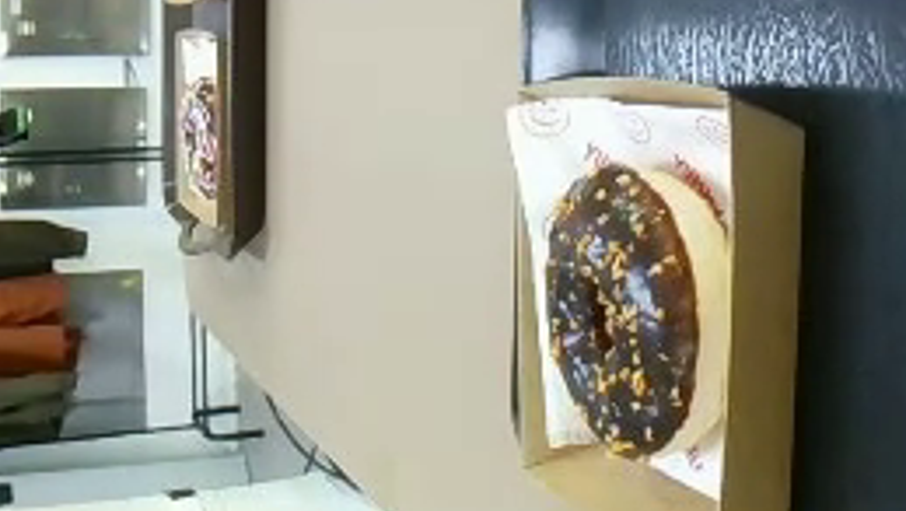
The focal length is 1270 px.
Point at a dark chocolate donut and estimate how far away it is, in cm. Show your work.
Pixel: (617, 264)
Edges: (622, 169), (622, 453)
Size in pixels = 453 - 169 = 284 px
Actual size ≈ 9.0 cm
Distance = focal length × actual size / size in pixels = 1270 × 9.0 / 284 = 40.2 cm
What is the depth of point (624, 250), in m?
0.391
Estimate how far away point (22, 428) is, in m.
4.111
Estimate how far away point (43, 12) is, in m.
4.102
